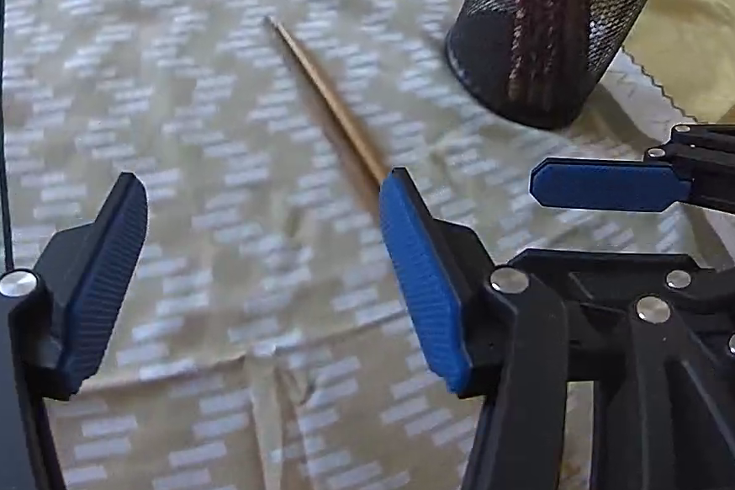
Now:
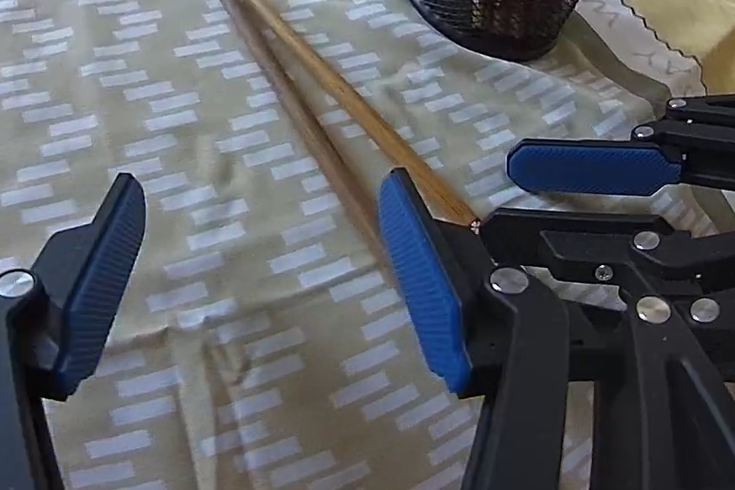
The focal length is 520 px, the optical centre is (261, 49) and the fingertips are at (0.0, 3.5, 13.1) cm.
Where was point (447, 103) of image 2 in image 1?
[484, 168]
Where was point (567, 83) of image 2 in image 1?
[589, 150]
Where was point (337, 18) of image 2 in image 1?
[389, 89]
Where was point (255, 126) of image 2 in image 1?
[319, 184]
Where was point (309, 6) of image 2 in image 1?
[364, 77]
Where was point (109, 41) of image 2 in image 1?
[188, 102]
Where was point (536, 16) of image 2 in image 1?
[565, 89]
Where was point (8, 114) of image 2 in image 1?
[98, 163]
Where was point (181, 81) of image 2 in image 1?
[254, 142]
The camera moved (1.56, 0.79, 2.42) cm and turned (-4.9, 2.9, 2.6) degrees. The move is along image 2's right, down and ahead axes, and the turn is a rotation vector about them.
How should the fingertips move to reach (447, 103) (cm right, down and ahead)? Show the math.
Match in image 1: (484, 168)
Lens distortion: too large to triangulate
Depth ~ 18.0 cm
Right of the camera ~ 6.8 cm
Down from the camera ~ 2.0 cm
Offset = (right, down, depth) - fingertips = (6.8, 2.0, 18.0) - (0.0, 3.5, 13.1) = (6.8, -1.5, 4.9) cm
Would closing now pinch that exact spot? no
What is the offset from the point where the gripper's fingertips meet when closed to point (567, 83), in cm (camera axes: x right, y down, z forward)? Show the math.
Match in image 1: (589, 150)
Lens distortion: too large to triangulate
Depth ~ 18.8 cm
Right of the camera ~ 12.6 cm
Down from the camera ~ 1.4 cm
Offset = (right, down, depth) - fingertips = (12.6, 1.4, 18.8) - (0.0, 3.5, 13.1) = (12.6, -2.1, 5.7) cm
Would closing now pinch that exact spot? no
